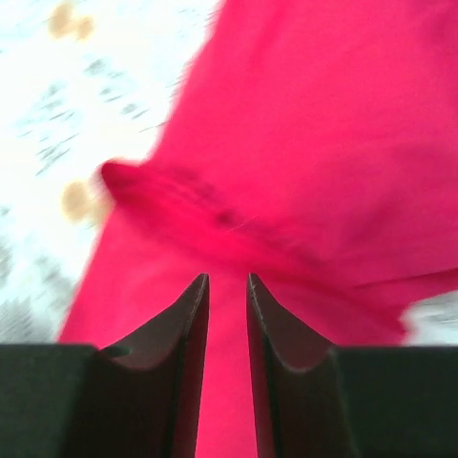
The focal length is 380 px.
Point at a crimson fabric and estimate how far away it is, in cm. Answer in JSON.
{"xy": [341, 133], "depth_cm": 21.5}
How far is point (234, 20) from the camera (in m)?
0.256
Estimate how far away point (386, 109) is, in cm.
20.3
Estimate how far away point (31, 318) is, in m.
0.361
